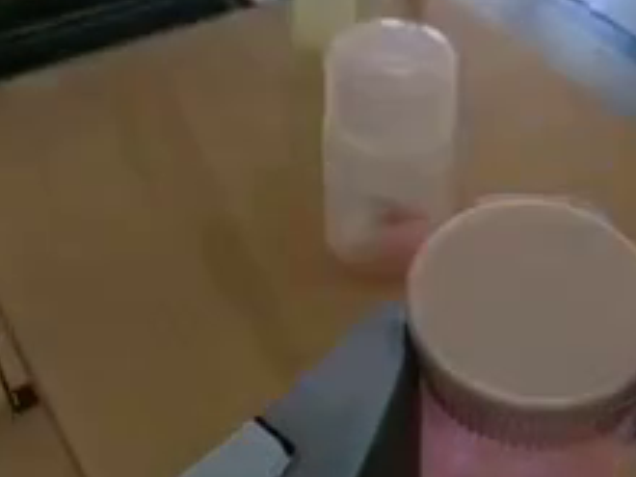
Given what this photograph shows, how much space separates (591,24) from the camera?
7.243 feet

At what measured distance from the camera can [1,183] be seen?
286 millimetres

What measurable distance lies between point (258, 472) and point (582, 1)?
7.879 feet

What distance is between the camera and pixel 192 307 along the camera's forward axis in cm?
24.8

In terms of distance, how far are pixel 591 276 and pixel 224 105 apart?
0.759ft

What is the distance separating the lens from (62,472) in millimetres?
387

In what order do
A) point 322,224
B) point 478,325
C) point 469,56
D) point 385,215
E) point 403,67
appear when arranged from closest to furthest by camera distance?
point 478,325
point 403,67
point 385,215
point 322,224
point 469,56

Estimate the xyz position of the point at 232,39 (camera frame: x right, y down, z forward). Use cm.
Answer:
(-3.0, -7.2, 34.1)

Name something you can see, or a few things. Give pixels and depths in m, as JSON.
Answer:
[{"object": "pink bottle", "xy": [521, 411], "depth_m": 0.085}]

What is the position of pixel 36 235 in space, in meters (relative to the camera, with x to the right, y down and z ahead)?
(-0.076, -0.001, 0.270)

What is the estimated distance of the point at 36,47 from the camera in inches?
23.17

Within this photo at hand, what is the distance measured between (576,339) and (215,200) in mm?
198

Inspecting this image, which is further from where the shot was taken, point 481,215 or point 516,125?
point 516,125

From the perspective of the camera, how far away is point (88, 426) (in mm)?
223

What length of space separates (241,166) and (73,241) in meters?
0.05

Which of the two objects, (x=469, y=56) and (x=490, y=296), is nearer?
(x=490, y=296)

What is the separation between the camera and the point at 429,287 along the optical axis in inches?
3.69

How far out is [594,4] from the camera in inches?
89.46
